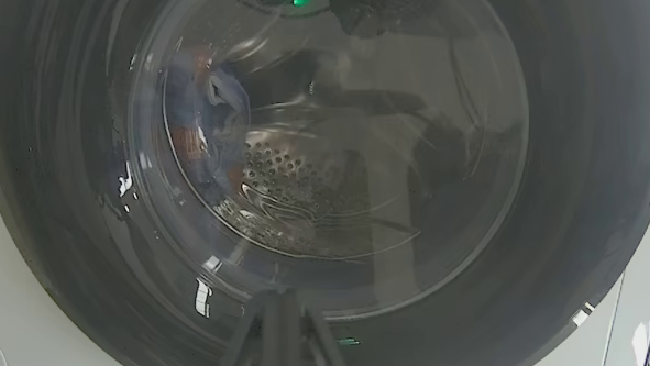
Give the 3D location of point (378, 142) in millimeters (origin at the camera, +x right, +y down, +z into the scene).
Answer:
(41, -31, 418)

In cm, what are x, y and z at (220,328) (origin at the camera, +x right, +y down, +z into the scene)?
(-8.6, 12.0, 42.8)

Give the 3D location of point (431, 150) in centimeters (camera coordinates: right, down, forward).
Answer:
(7.9, -2.4, 40.5)

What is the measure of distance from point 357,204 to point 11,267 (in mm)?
308

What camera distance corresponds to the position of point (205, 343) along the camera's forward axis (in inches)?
16.74

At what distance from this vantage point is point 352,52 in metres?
0.389

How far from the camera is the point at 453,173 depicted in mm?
402

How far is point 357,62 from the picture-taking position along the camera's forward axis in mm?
391

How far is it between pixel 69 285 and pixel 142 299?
55mm

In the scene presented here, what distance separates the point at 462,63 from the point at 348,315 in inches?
8.42

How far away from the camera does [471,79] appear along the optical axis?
384mm

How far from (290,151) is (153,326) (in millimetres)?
178

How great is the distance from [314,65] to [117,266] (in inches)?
8.44

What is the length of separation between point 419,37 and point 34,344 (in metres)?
0.437

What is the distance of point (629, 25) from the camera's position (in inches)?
12.94

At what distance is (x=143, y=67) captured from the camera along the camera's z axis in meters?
0.382

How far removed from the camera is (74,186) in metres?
0.377

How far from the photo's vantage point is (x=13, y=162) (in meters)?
0.364
